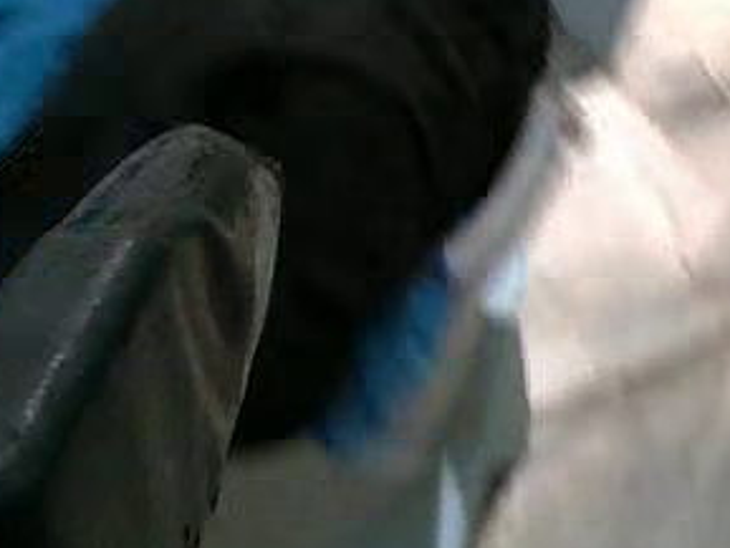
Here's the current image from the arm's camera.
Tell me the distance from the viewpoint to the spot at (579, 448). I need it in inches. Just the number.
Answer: 37.1
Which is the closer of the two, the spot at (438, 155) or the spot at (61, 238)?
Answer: spot at (61, 238)
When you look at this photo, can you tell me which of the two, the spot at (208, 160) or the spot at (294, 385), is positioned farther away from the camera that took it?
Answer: spot at (294, 385)
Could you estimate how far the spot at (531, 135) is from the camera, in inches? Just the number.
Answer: 16.9
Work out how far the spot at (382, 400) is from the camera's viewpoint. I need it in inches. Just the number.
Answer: 14.9
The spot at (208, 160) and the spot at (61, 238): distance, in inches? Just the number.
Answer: 0.7
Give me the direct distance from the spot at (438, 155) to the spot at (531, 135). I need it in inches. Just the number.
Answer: 3.0
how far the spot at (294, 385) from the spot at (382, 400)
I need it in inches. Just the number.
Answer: 1.8
